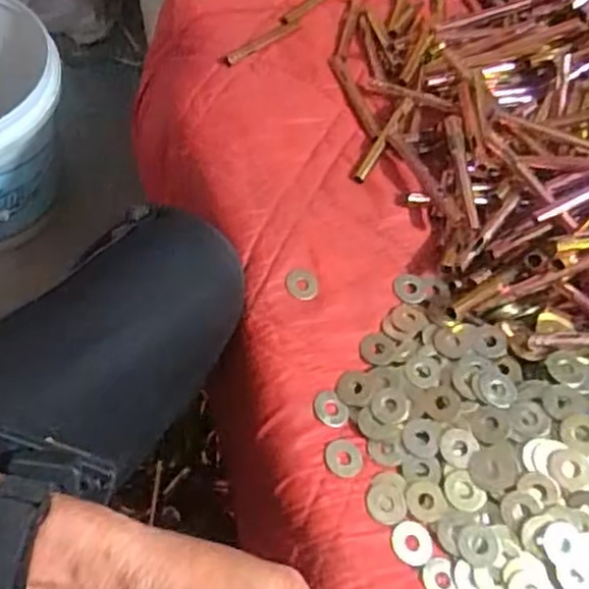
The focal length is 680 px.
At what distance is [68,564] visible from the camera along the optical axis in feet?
0.947

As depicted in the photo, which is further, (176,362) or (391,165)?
(391,165)

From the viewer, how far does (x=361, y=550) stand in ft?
1.302

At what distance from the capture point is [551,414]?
1.391ft

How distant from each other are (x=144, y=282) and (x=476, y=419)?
0.697 feet

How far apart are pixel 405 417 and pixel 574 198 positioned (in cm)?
19.5

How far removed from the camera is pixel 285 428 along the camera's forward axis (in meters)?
0.419

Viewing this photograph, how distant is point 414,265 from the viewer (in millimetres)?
487

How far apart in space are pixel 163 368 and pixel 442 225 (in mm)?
229

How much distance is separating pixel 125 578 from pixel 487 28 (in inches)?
20.41

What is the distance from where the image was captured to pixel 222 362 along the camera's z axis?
450 millimetres

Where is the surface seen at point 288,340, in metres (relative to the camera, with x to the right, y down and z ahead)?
(-0.005, 0.028, 0.443)

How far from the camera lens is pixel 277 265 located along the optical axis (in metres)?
0.460

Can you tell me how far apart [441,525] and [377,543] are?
0.038 metres

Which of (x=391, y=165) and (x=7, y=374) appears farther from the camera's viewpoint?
(x=391, y=165)

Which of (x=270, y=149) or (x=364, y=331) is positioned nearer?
(x=364, y=331)

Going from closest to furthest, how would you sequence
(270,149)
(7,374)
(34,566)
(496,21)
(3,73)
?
1. (34,566)
2. (7,374)
3. (270,149)
4. (496,21)
5. (3,73)

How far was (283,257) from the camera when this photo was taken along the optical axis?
1.523 ft

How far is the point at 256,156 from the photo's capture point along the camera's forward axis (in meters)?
0.498

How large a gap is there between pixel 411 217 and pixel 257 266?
0.410 ft

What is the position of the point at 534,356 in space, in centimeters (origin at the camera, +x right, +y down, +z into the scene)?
(14.2, 3.5, 44.4)

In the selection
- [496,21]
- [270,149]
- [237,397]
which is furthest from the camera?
[496,21]

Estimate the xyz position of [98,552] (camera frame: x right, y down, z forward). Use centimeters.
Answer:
(-8.3, 10.7, 28.8)
